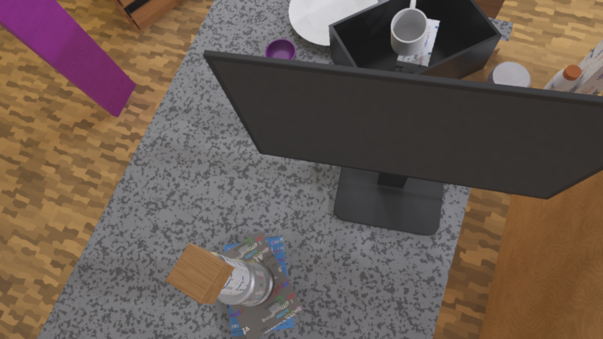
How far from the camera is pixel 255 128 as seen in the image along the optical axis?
26.42 inches

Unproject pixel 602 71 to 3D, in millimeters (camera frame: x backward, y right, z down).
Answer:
(-747, 570, -185)

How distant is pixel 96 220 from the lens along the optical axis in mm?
1925

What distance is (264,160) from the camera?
2.989 feet

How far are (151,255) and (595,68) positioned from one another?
0.980 meters

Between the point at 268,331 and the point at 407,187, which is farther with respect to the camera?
the point at 407,187

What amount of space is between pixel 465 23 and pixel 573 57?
26.2 cm

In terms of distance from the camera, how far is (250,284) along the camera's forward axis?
0.648m

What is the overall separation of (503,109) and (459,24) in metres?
0.556

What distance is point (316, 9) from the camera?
1029 millimetres

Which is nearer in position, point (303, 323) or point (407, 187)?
point (303, 323)

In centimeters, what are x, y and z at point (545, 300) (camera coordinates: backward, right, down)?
(-114.2, 70.5, 37.8)

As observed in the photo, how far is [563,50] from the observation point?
194.9 cm

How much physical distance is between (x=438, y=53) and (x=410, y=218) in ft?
1.356

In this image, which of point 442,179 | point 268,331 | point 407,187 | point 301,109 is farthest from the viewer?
point 407,187

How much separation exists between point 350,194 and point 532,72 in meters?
0.511

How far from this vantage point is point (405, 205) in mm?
831

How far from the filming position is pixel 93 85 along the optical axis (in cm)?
187.3

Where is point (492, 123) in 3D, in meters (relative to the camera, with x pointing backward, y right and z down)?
(-0.492, 0.238, -0.057)

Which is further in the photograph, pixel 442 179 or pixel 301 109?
pixel 442 179

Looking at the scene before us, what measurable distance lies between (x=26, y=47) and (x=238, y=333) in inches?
94.67

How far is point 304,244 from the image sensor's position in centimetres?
83.8

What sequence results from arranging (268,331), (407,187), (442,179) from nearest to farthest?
1. (442,179)
2. (268,331)
3. (407,187)
